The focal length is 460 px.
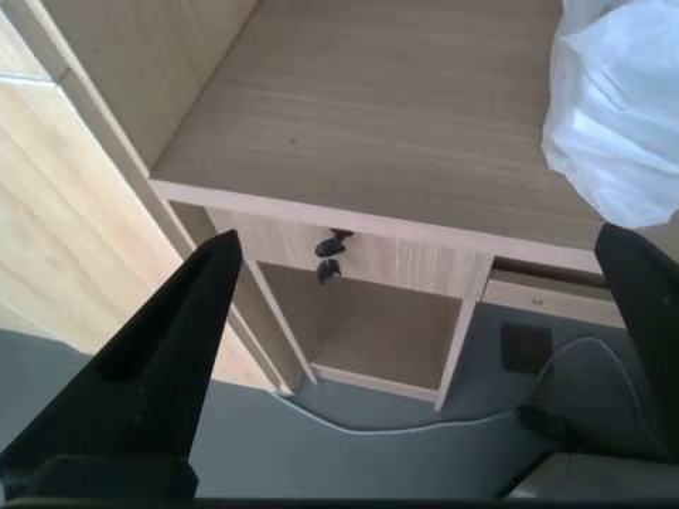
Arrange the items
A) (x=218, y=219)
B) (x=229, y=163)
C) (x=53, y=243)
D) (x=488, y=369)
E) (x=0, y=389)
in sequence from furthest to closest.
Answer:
(x=0, y=389) > (x=488, y=369) > (x=53, y=243) > (x=218, y=219) > (x=229, y=163)

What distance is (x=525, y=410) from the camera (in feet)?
3.100

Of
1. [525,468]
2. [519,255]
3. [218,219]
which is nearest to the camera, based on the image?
[519,255]

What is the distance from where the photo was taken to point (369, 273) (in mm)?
501

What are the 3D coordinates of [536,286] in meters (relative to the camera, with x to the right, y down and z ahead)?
(0.197, 0.032, 0.449)

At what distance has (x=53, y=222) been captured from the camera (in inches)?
20.53

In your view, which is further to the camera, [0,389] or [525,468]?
[0,389]

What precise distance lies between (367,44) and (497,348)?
0.757 meters

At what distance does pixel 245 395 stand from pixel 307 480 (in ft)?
0.747

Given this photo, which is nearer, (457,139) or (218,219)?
(457,139)

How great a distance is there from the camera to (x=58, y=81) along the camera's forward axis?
1.113 ft

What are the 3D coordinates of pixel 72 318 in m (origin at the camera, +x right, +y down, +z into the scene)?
(-0.455, 0.111, 0.818)

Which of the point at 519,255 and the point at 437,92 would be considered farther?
the point at 437,92

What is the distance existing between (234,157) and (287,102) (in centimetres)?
8.3

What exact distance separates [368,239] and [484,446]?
0.684 meters

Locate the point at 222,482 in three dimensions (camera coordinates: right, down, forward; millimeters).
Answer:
(-235, 463, 942)

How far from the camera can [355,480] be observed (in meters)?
0.917

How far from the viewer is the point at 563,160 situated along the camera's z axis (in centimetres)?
36.9

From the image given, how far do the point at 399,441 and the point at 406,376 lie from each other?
152mm

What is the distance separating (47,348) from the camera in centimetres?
120.2

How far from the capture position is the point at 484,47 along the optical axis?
19.59 inches

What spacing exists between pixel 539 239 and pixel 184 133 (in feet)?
1.115

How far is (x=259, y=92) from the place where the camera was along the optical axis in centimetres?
47.6
